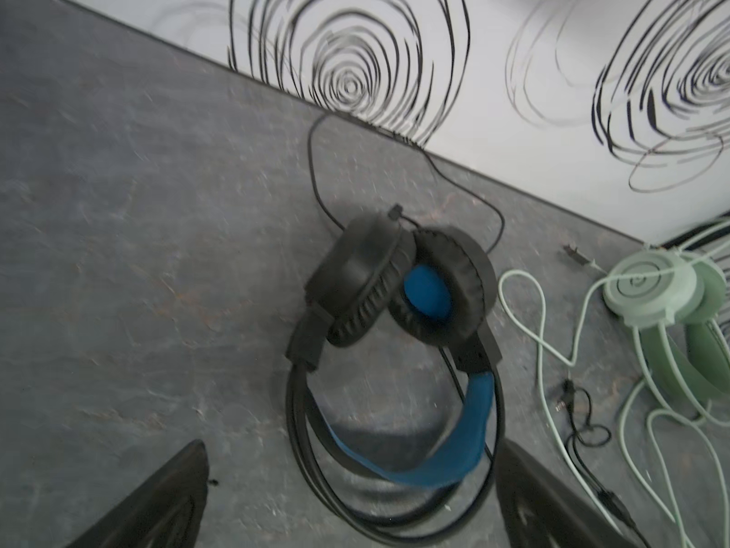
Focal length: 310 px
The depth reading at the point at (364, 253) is twenty-one centimetres.
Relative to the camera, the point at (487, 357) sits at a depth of twenty-six centimetres.
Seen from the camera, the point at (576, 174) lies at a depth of fifty-six centimetres.
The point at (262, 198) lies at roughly thirty-one centimetres from the camera.
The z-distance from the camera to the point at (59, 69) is twenty-eight centimetres.
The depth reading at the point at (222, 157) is thirty-one centimetres.
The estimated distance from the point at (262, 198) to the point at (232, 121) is eleven centimetres.
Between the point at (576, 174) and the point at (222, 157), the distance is fifty-eight centimetres.
